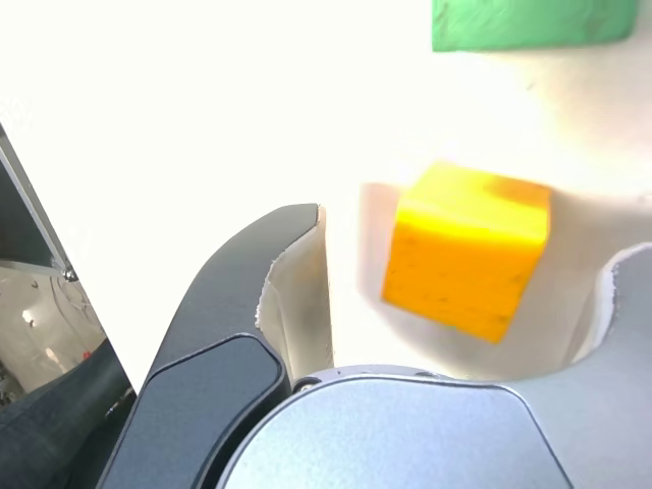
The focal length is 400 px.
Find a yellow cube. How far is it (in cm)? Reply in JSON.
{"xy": [472, 228], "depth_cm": 10.3}
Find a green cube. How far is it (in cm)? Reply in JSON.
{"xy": [465, 24], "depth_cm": 9.1}
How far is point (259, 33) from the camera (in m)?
0.153
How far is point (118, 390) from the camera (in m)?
0.981
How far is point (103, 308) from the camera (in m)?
0.341
